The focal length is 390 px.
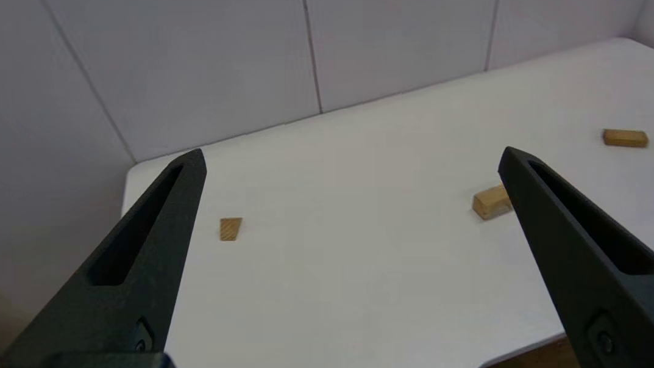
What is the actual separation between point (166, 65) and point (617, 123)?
0.832 m

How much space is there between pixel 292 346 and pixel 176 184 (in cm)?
43.1

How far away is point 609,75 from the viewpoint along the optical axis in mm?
833

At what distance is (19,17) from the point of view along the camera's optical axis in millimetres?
591

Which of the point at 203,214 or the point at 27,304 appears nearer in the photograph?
the point at 203,214

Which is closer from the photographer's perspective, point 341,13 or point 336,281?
point 336,281

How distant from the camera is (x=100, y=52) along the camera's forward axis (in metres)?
0.653

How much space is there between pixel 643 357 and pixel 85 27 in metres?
0.763

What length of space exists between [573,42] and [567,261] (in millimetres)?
1038

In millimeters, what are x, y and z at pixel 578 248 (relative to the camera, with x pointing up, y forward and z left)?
(-14, 85, -55)

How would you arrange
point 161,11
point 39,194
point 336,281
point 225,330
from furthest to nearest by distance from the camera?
1. point 39,194
2. point 161,11
3. point 336,281
4. point 225,330

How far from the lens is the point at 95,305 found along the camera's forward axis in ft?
0.227

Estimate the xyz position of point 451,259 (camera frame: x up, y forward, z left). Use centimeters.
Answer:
(-10.4, 54.7, -17.4)

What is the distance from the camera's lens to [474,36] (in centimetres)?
82.6

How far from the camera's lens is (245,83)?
0.759 m

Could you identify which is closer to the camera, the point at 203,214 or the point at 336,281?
the point at 336,281

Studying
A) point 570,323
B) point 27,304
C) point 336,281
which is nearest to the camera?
point 570,323

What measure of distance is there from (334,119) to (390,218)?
0.977 feet

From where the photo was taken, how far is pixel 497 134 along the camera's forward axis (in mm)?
732

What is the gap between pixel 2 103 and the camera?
0.667m

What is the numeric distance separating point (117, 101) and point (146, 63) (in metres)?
0.096

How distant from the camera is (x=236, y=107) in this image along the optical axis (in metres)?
0.785

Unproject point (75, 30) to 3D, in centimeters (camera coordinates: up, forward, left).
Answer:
(24.5, 62.2, 40.2)
